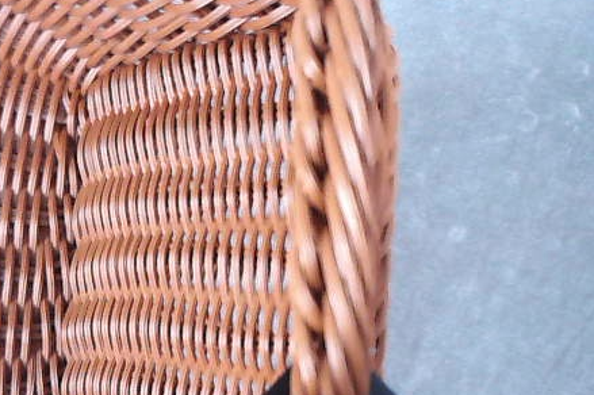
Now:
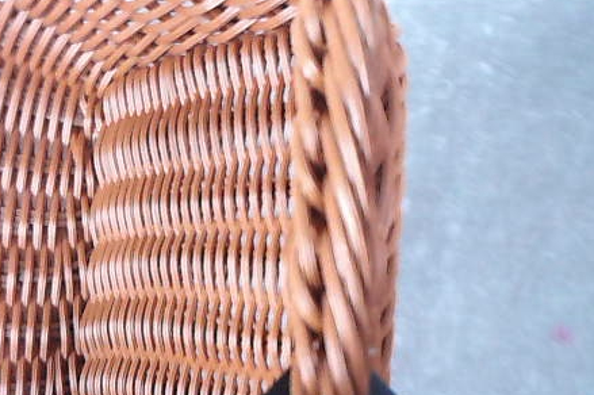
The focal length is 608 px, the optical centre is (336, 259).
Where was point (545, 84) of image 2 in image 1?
out of view
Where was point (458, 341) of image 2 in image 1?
[489, 391]
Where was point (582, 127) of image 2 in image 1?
out of view
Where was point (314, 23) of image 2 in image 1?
moved
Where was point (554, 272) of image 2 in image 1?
out of view
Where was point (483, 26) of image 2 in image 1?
[584, 66]
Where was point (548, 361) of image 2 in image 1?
out of view
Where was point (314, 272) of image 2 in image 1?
moved
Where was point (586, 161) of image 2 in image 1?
out of view
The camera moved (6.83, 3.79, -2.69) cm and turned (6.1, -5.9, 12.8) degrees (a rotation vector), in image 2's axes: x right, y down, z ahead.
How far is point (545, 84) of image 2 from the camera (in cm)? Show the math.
Same point in image 1: out of view, so can't triangulate
Estimated depth ≈ 36.8 cm
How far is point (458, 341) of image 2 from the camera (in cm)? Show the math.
Same point in image 1: (489, 391)
Lens distortion: small
With the camera's turn undone = (489, 391) rotated by (-6.1, 5.9, -12.8) degrees = (597, 419)
Disparity in x = 597 − 458 = 139 px
Pixels from centre = 597 − 336 = 261 px
Depth = (focal length × move right − pixels from centre × move ahead) / disparity = (608 × 6.83 − 261 × (-2.69)) / 139 = (4152.64 − (-702.09)) / 139 = 4854.73 / 139 = 34.9 cm
